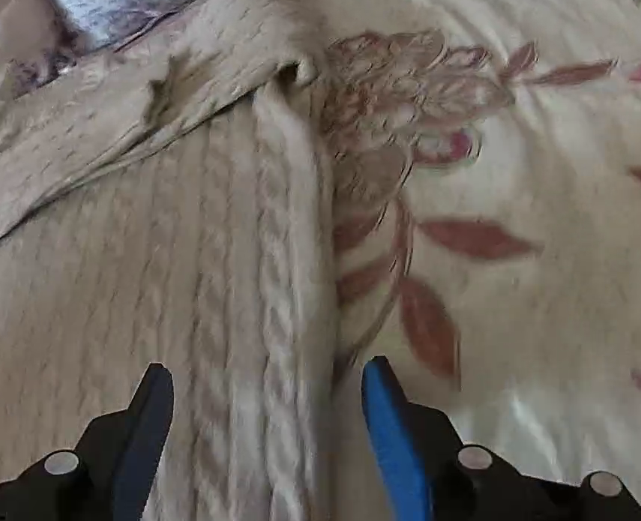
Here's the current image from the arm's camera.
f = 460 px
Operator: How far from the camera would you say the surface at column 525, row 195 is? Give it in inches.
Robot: Roughly 5.4 in.
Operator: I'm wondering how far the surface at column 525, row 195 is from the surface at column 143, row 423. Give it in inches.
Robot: Roughly 5.0 in.
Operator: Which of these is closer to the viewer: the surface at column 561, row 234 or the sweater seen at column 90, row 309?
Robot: The surface at column 561, row 234.
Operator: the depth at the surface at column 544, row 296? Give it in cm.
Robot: Roughly 11.8 cm.
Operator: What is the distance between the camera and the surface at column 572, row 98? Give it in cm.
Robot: Roughly 15.1 cm.
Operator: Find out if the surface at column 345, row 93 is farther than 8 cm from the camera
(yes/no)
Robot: Yes.
